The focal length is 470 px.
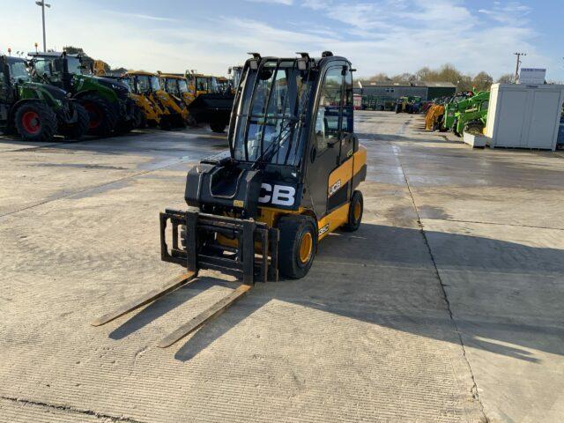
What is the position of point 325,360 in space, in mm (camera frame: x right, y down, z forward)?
(316, 1081, 3428)

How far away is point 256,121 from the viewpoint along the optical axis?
5.06 m

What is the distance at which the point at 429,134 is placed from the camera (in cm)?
2417

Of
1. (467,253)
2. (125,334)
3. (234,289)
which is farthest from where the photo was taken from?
(467,253)

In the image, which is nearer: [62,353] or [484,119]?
[62,353]

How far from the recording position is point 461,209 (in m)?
8.20

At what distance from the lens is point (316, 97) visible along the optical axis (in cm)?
475

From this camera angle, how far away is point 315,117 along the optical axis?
477cm

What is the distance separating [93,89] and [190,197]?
14844 mm

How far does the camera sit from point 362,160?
21.7 ft

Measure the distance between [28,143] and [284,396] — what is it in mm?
15253

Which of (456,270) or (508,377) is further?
(456,270)

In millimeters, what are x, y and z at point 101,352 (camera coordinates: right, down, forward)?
(-1308, 1026, 3438)

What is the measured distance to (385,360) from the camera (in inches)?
136

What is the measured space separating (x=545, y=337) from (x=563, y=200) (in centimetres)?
634

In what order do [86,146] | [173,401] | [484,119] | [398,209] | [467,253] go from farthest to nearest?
1. [484,119]
2. [86,146]
3. [398,209]
4. [467,253]
5. [173,401]

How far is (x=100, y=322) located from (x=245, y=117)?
2563 millimetres

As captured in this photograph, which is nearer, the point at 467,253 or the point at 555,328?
the point at 555,328

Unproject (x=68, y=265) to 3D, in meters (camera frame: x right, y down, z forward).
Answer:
(-2.31, 0.59, 5.11)

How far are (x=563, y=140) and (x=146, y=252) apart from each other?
18.0 metres

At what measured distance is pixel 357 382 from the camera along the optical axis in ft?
10.5

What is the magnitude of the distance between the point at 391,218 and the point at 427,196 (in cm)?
207

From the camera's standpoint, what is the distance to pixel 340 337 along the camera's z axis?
12.3 ft
